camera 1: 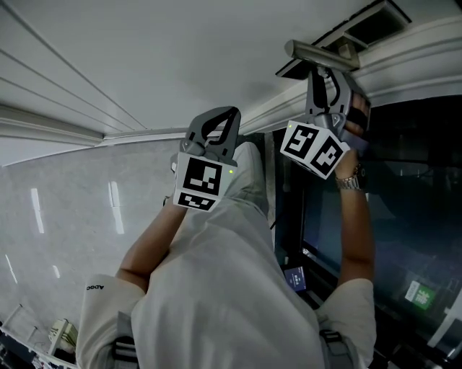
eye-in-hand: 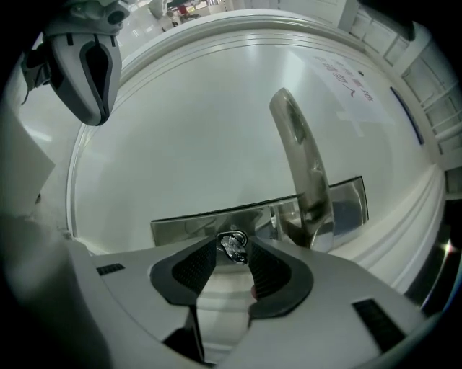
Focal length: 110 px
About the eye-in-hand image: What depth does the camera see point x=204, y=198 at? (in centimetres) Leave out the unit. 14.0
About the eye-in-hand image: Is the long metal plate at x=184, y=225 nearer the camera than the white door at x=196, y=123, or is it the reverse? long metal plate
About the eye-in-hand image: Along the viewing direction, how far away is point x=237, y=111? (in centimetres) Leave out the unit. 15.0
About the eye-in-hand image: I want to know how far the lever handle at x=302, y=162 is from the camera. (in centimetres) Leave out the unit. 6.5
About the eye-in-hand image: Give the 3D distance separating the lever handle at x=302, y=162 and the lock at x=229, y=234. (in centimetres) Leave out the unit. 10.2
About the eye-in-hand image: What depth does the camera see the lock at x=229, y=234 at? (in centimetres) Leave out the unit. 11.7
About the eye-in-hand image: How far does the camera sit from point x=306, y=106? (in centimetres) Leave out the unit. 13.3
